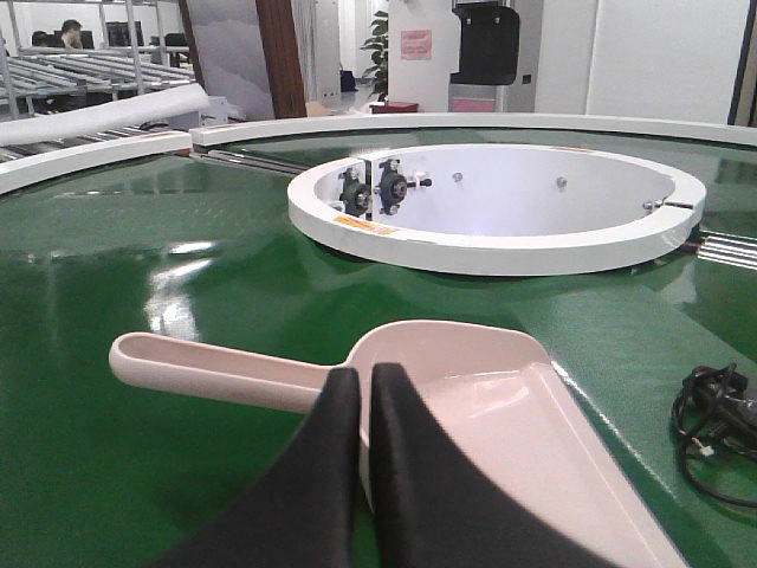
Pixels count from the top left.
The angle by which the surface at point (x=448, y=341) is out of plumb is 6°.
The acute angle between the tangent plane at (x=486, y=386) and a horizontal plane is 6°.
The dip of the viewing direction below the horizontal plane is 24°.
